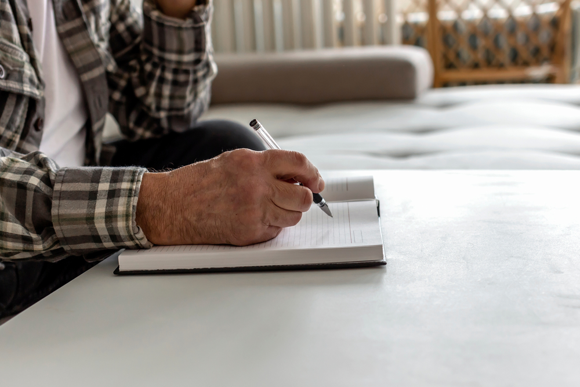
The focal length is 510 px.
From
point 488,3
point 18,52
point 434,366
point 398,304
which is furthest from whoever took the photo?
point 488,3

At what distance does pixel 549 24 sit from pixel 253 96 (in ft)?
5.71

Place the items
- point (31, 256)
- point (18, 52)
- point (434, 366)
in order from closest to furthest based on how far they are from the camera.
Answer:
point (434, 366), point (31, 256), point (18, 52)

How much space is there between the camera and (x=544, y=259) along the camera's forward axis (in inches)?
15.3

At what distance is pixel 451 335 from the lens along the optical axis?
295 mm

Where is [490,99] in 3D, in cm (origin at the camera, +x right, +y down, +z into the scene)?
(55, -26, 138)

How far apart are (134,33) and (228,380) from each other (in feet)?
1.98

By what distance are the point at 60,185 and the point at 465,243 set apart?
1.13 feet

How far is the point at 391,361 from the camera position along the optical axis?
276 millimetres

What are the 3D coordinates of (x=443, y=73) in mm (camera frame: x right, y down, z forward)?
(814, -637, 2682)

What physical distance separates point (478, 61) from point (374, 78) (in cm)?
138

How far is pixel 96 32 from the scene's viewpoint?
66 centimetres

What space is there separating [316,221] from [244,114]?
1.04 meters

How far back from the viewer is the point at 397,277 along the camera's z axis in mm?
374

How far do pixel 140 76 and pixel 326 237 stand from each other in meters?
0.45

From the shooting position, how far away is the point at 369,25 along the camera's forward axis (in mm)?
2154

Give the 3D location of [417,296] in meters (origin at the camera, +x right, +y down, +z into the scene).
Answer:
(0.09, 0.07, 0.34)

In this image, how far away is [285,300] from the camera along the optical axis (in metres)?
0.35

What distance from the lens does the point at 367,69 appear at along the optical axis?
1539 millimetres

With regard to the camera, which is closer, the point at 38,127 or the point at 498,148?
the point at 38,127

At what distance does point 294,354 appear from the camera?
0.95 ft

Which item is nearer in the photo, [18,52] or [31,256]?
[31,256]
